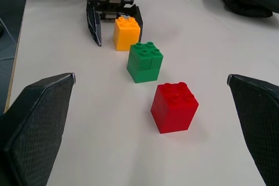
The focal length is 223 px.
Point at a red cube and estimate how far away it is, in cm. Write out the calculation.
Position in the image: (175, 106)
Opposite edges: (171, 82), (177, 131)
Size in the image = sqrt((177 - 171)^2 + (131 - 82)^2) = 49 px
Physical size ≈ 4.7 cm
Depth = focal length * physical size / size in the image = 223 * 4.7 / 49 = 21.4 cm
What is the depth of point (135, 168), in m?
0.178
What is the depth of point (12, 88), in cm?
22.0
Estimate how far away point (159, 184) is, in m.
0.171
